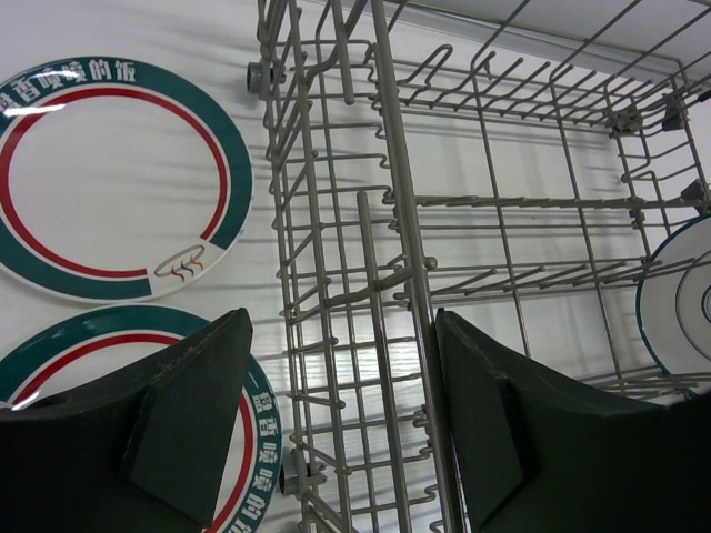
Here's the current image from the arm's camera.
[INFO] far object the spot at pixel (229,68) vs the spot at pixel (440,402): The spot at pixel (229,68).
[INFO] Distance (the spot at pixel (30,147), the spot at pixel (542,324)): 46.8 cm.
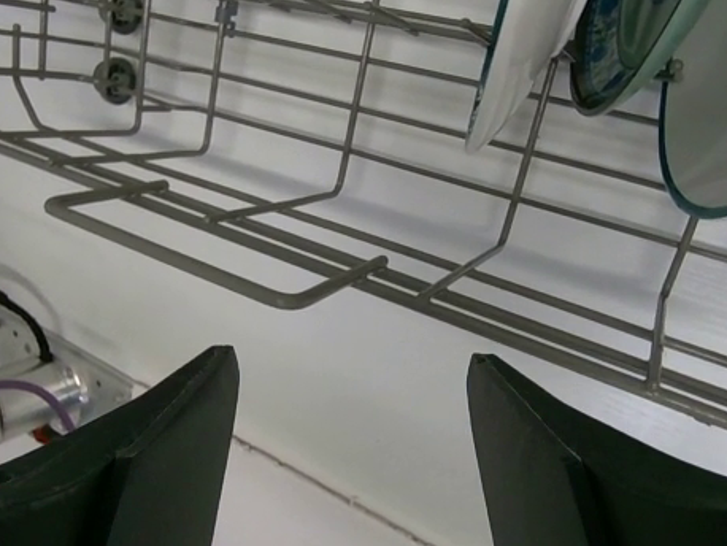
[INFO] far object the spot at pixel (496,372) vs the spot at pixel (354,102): The spot at pixel (354,102).
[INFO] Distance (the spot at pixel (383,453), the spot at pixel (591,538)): 39.6 cm.
